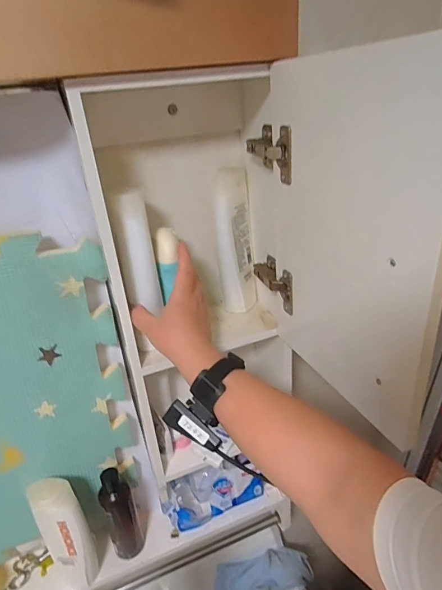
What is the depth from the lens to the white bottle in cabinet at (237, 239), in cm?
58.9
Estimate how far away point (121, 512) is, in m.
0.648
